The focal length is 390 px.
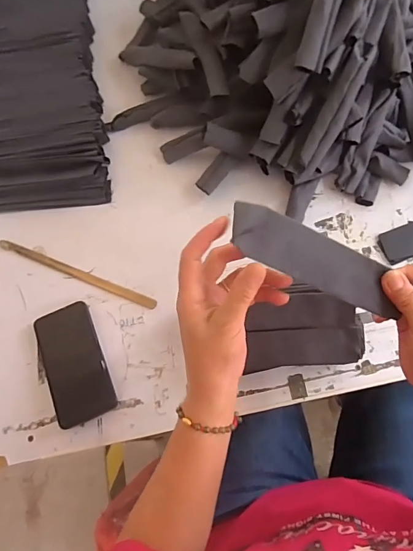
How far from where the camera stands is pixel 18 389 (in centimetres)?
58.3

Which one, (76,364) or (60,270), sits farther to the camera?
(60,270)

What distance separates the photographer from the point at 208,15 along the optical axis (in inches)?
24.32

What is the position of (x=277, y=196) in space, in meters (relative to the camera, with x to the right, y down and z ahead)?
(0.116, -0.123, 0.622)

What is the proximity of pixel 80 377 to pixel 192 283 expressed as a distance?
0.306 meters

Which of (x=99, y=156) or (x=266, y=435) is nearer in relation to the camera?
(x=266, y=435)

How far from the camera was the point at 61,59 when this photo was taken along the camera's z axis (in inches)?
28.32

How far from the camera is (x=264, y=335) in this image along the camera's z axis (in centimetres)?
48.6

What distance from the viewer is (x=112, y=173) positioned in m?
0.700

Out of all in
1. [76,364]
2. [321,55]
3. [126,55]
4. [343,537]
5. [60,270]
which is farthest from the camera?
[126,55]

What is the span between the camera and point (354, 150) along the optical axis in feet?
1.952

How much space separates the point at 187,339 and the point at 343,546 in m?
0.209

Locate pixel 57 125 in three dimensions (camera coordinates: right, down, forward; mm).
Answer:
(-234, -240, 692)

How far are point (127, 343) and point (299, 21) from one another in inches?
19.52

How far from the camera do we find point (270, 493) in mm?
482

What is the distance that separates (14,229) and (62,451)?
0.353 m

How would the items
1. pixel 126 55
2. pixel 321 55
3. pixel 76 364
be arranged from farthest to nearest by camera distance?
pixel 126 55
pixel 76 364
pixel 321 55

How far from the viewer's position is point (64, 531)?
1.182 m

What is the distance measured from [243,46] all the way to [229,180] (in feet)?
0.609

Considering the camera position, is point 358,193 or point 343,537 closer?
point 343,537

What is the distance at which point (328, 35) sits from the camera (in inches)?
20.09

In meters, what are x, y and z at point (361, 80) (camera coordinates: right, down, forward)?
(0.216, -0.267, 0.532)
